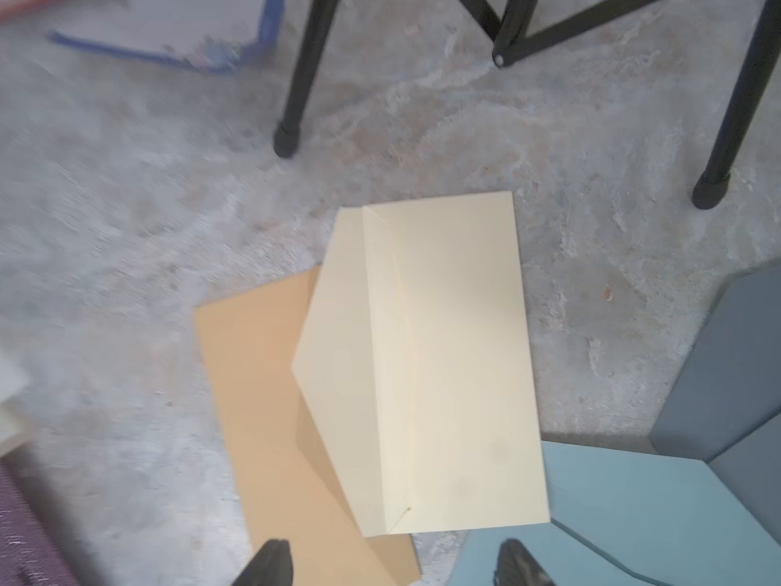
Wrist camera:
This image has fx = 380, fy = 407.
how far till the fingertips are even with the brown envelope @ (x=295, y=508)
roughly 12.9cm
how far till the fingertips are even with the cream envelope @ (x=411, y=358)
roughly 18.1cm
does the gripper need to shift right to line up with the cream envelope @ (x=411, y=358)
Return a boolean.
true
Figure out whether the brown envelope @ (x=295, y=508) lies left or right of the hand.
left
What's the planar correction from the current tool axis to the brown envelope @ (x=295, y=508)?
6.8cm to the left, then 13.3cm down
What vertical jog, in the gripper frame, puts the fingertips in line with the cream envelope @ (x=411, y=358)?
4.8cm down
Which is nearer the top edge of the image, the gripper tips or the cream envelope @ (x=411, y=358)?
the cream envelope @ (x=411, y=358)
